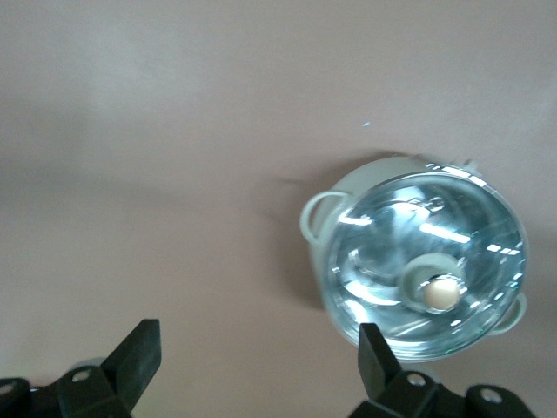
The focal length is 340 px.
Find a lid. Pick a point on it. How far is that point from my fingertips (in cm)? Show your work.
Where the fingertips would meet: pixel (260, 340), depth ≈ 16.4 cm
Lid: pixel (426, 257), depth ≈ 35.7 cm
Forward = object depth − fingertip depth = 35.7 − 16.4 = 19.3 cm
Right of the fingertips ≈ 16.5 cm
Down from the fingertips ≈ -1.5 cm
Straight-line distance = √(forward² + right² + down²) = √(19.3² + 16.5² + (-1.5)²) = 25.4 cm
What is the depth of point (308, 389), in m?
0.600
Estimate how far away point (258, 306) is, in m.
0.561
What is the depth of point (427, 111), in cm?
47.8
